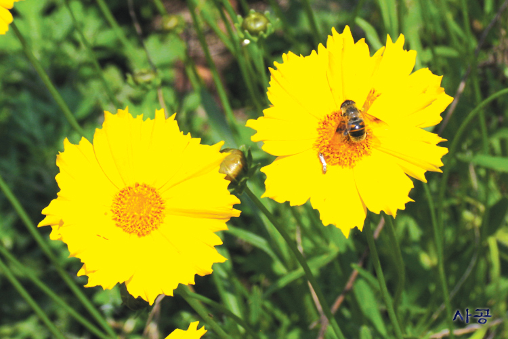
Edge to edge, the flower stem at 47,82 spans 2 mm.
Edge to edge, the yellow petal at 349,68 spans 14 mm.
Edge to edge, the yellow flower at 338,142 spans 59 mm.
Edge to edge, the flower disc floret at 138,209 spans 16 mm.
